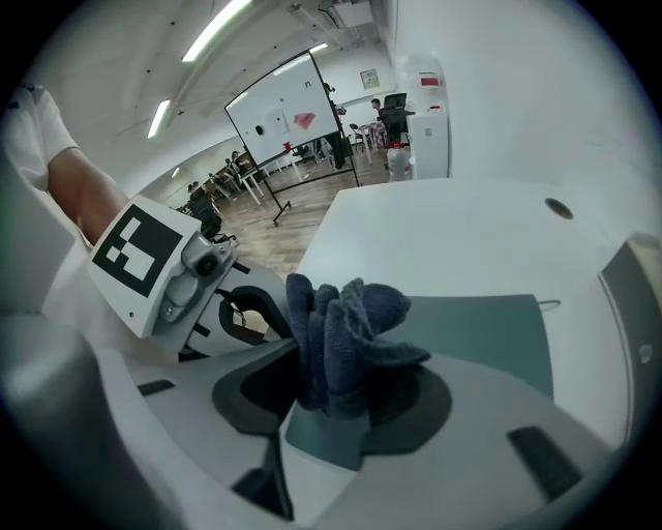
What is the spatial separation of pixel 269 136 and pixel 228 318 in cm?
207.4

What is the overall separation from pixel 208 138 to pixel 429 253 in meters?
5.866

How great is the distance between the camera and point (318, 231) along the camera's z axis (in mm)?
292

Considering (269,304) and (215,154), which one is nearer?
(269,304)

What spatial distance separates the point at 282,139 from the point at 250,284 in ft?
6.449

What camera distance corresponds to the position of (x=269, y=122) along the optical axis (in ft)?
4.271

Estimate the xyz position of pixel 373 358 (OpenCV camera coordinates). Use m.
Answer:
(0.023, 0.051, 0.073)

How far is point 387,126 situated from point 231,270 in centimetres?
235.5

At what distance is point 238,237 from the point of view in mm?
2346

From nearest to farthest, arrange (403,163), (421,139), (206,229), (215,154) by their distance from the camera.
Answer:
1. (421,139)
2. (403,163)
3. (206,229)
4. (215,154)

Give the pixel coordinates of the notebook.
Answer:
(476, 332)

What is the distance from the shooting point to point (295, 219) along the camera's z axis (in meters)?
2.038

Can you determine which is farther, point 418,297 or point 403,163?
point 403,163

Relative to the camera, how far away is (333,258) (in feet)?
0.751

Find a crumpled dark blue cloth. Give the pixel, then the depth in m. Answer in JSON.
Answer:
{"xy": [348, 332], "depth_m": 0.077}

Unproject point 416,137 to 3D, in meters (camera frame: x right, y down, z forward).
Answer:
(0.654, -0.963, 0.917)

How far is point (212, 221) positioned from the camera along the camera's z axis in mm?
2077

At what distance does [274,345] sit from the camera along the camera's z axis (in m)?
0.087

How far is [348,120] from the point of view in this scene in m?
3.148
